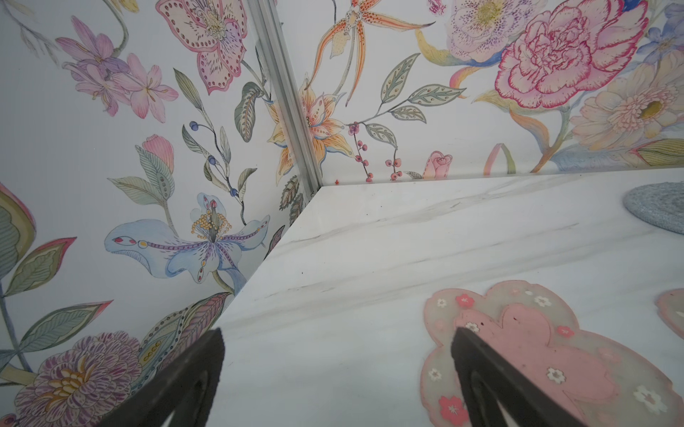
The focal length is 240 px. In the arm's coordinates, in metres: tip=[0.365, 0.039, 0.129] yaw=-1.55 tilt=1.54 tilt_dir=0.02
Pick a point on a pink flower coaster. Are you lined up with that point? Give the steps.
Pink flower coaster: at (599, 380)
Spot straight below the gripper: below the picture
Offset right in the picture ≈ 0.157 m
Offset up in the picture ≈ 0.030 m
Picture right, in the arm's axes = (cos(yaw), sin(yaw)) = (cos(-1.55), sin(-1.55)) = (0.021, -1.000)
Picture up, in the arm's axes = (-sin(yaw), cos(yaw)) = (1.000, 0.021)
Move = offset right * picture right + offset up * picture up = 0.157 * (0.021, -1.000) + 0.030 * (1.000, 0.021) = (0.033, -0.156) m
Goal = tip + move = (0.365, 0.039) + (0.033, -0.156) = (0.398, -0.117) m
Distance to move = sqrt(0.033^2 + (-0.156)^2) = 0.159 m
Lined up (within 0.02 m)? 0.159 >= 0.02, so no
